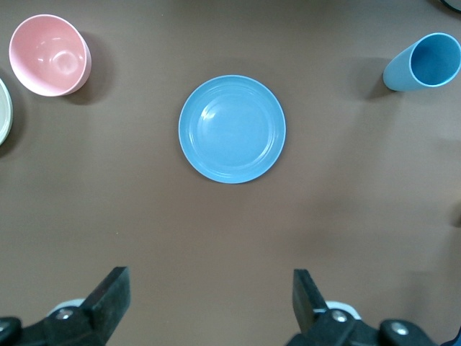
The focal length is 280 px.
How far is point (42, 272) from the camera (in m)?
0.586
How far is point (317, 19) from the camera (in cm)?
51.4
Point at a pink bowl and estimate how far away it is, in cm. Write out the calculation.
Position in the image: (50, 58)
Opposite edges: (17, 77), (80, 35)
Apparent size = sqrt((80 - 17)^2 + (77 - 35)^2) = 76 px
True size: about 13.6 cm
Distance from the camera = focal length * true size / apparent size = 280 * 13.6 / 76 = 50.1 cm
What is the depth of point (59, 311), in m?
0.106
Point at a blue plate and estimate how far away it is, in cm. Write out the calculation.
Position in the image: (233, 129)
Opposite edges: (232, 75), (232, 183)
Apparent size = 183 - 75 = 108 px
True size: about 20.3 cm
Distance from the camera = focal length * true size / apparent size = 280 * 20.3 / 108 = 52.6 cm
